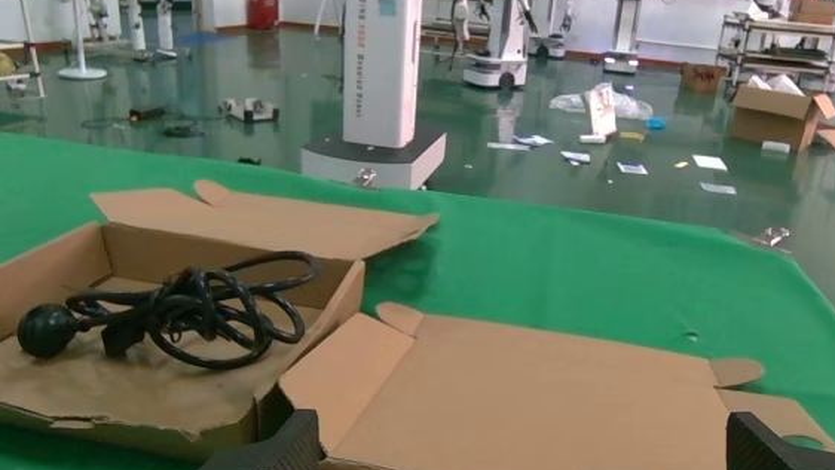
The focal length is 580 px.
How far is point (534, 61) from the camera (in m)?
7.098
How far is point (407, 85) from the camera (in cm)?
262.8
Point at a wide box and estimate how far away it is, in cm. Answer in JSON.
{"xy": [804, 9], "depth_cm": 562.0}
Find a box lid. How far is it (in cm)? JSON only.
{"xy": [259, 220], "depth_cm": 63.2}
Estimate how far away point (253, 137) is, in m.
3.602
